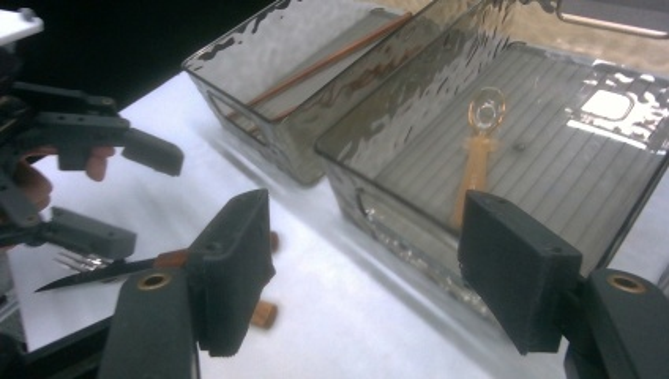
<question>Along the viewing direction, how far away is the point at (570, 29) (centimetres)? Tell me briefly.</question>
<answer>The camera is 30.1 cm from the point at (570, 29).</answer>
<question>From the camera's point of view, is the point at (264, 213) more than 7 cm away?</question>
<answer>Yep.</answer>
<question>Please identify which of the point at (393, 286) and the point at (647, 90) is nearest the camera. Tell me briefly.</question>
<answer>The point at (393, 286) is closer.</answer>
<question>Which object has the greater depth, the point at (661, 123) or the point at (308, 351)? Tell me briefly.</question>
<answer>The point at (661, 123) is the farther one.</answer>
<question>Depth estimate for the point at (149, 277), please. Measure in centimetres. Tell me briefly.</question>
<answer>Somewhere near 6.6 cm.</answer>
